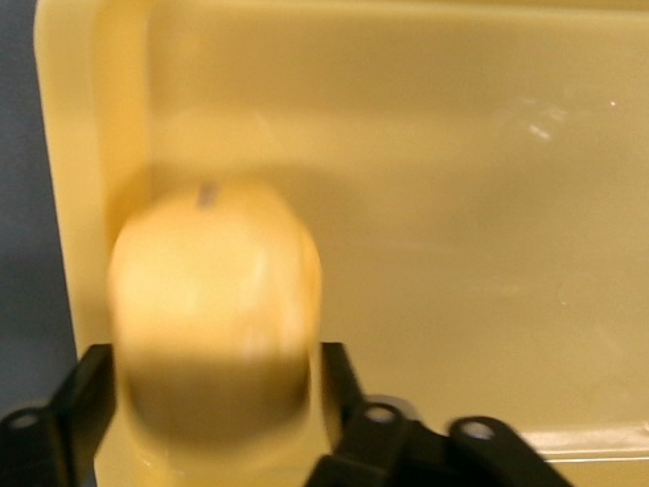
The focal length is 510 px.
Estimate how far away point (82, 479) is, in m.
0.087
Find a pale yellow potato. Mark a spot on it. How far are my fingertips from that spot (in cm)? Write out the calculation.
Where the fingertips would meet: pixel (217, 388), depth ≈ 16.4 cm
Pale yellow potato: pixel (216, 295), depth ≈ 12.6 cm
Ahead = object depth - fingertip depth = 12.6 - 16.4 = -3.8 cm
Right of the fingertips ≈ 0.2 cm
Down from the fingertips ≈ -3.8 cm
Total distance = sqrt(ahead^2 + right^2 + down^2) = sqrt((-3.8)^2 + 0.2^2 + (-3.8)^2) = 5.4 cm
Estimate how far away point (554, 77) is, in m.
0.169
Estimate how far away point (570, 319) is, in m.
0.215
